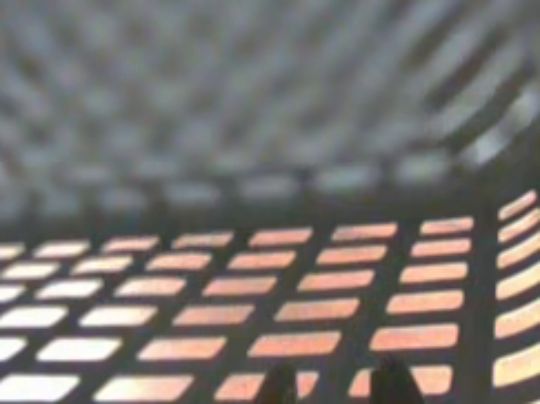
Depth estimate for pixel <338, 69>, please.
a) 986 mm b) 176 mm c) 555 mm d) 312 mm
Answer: d) 312 mm
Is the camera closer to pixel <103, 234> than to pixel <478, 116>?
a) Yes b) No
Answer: b) No
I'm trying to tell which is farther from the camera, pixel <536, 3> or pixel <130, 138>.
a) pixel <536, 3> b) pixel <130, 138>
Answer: b) pixel <130, 138>
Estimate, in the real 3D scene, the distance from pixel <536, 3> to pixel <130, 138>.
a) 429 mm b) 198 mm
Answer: b) 198 mm
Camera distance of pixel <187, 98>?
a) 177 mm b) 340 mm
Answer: b) 340 mm
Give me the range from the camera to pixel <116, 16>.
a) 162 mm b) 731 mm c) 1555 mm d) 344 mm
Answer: d) 344 mm
